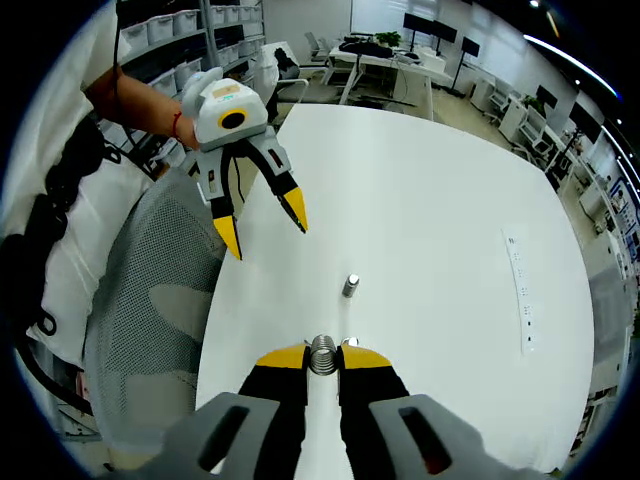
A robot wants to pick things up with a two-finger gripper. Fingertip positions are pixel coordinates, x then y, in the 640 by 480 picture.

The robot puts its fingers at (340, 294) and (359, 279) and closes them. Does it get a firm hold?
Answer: Yes

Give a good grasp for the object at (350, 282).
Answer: [[338, 282], [362, 292]]

